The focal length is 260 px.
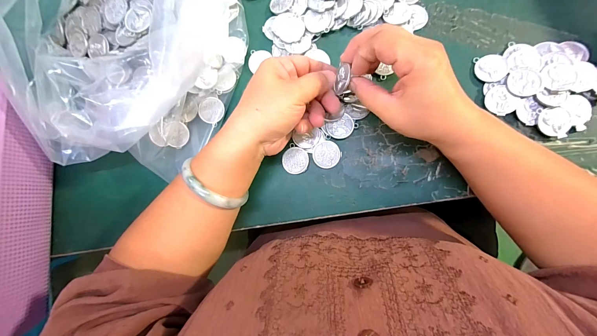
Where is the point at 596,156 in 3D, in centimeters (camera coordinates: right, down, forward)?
(29.1, -1.2, 25.8)

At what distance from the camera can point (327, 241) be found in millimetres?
236

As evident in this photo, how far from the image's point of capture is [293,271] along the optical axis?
20.1cm

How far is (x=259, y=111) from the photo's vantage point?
21.8cm

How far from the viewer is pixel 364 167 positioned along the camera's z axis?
0.924ft

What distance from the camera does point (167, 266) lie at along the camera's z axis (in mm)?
238

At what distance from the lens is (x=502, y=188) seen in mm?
225

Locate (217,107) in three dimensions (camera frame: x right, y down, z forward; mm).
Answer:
(-93, -70, 303)

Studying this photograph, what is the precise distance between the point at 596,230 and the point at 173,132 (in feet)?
1.27

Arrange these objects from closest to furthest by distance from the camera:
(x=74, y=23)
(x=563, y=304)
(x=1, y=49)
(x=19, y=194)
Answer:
(x=563, y=304) → (x=1, y=49) → (x=19, y=194) → (x=74, y=23)

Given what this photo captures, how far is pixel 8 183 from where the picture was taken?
0.25m

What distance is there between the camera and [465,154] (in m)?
0.22

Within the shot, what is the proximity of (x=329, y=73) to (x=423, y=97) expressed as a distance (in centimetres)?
8.9

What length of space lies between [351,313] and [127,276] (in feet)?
0.58

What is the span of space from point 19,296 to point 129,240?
139mm

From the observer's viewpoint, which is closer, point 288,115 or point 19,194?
point 288,115

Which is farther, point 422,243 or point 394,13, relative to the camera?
point 394,13

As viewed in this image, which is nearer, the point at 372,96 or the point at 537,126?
the point at 372,96

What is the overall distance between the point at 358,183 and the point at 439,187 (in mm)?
82

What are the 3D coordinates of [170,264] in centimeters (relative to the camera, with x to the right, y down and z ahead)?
(-11.5, 8.7, 23.8)

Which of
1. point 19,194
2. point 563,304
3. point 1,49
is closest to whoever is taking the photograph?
point 563,304

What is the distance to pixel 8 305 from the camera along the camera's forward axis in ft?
0.81

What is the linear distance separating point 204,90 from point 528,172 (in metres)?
0.32
